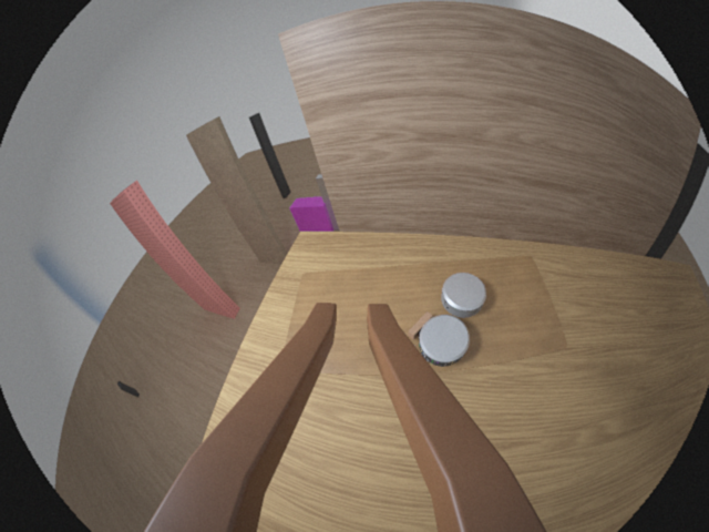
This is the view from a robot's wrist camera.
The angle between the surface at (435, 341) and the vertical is 90 degrees.
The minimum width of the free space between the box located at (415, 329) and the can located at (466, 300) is 3.4 cm.
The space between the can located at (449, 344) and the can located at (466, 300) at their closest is 1.7 cm.
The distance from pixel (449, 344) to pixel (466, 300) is 8.9 cm.
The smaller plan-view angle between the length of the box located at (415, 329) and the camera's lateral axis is 41 degrees.
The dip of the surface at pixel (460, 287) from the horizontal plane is 0 degrees.
